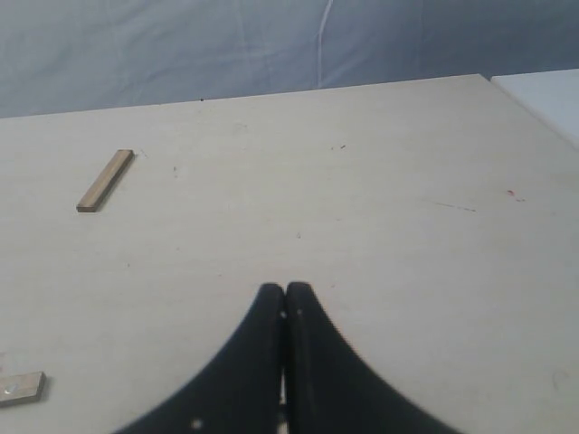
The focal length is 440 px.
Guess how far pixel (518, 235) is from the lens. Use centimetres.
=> 39.3 cm
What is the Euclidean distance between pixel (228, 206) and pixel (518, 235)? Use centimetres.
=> 26.9 cm
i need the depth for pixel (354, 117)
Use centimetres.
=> 58.9 cm
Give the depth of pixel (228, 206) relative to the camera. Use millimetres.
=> 448 mm
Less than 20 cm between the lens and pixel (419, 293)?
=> nope
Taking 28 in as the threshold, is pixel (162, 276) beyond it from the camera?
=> nope
